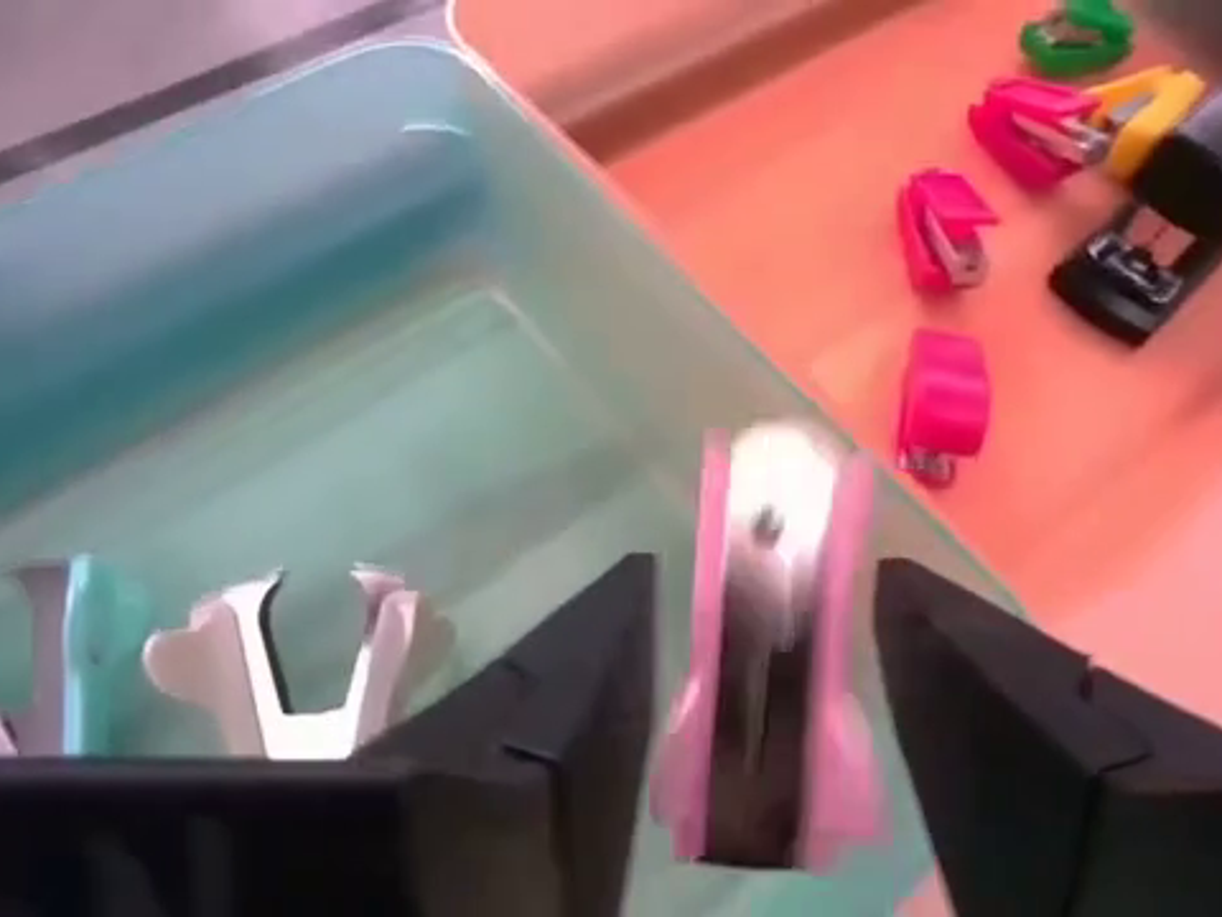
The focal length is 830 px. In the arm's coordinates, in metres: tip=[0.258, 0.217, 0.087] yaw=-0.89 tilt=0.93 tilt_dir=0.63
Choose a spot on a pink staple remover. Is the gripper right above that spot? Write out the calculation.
Pink staple remover: pixel (765, 635)
Where the gripper would land: (772, 610)
Offset right in the picture ≈ -0.003 m
Offset up in the picture ≈ -0.007 m
Picture right, in the arm's axes = (cos(yaw), sin(yaw)) = (cos(-0.89), sin(-0.89)) = (0.629, -0.777)
Picture up, in the arm's axes = (-sin(yaw), cos(yaw)) = (0.777, 0.629)
Move = offset right × picture right + offset up × picture up = -0.003 × (0.629, -0.777) + (-0.007) × (0.777, 0.629) = (-0.007, -0.002) m
New position = tip + move = (0.258, 0.217) + (-0.007, -0.002) = (0.251, 0.215) m
Distance to move = √((-0.007)² + (-0.002)²) = 0.007 m
Lined up (within 0.02 m)? 0.007 < 0.02, so yes
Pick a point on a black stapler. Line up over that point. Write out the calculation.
Black stapler: pixel (1200, 189)
Where the gripper would land: (772, 610)
Offset right in the picture ≈ 0.121 m
Offset up in the picture ≈ 0.129 m
Picture right, in the arm's axes = (cos(yaw), sin(yaw)) = (cos(-0.89), sin(-0.89)) = (0.629, -0.777)
Picture up, in the arm's axes = (-sin(yaw), cos(yaw)) = (0.777, 0.629)
Move = offset right × picture right + offset up × picture up = 0.121 × (0.629, -0.777) + 0.129 × (0.777, 0.629) = (0.176, -0.013) m
New position = tip + move = (0.258, 0.217) + (0.176, -0.013) = (0.434, 0.204) m
Distance to move = √(0.176² + (-0.013)²) = 0.176 m
Lined up before the move (within 0.02 m)? 0.176 ≥ 0.02, so no
